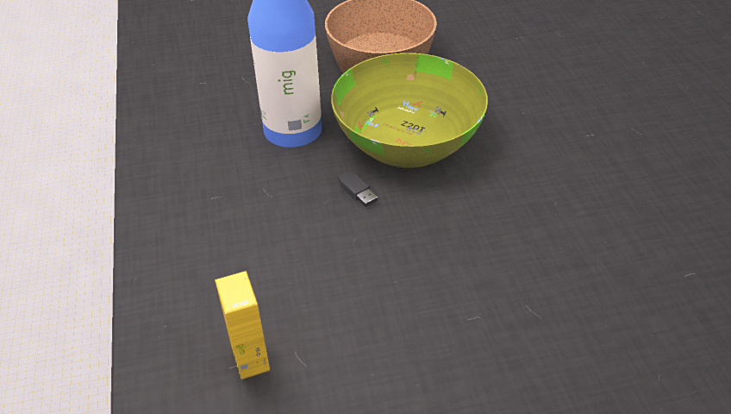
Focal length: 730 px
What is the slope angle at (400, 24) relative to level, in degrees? 74
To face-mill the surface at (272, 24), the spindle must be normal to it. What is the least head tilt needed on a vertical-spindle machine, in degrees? 68
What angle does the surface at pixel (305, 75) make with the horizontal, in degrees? 90
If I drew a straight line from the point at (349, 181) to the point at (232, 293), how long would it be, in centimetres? 18.7
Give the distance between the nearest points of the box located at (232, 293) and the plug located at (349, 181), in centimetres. 14.2
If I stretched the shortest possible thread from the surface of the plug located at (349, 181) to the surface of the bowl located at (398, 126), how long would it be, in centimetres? 1.9
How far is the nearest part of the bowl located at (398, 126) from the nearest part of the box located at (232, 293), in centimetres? 17.1
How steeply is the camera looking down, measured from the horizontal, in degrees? 45
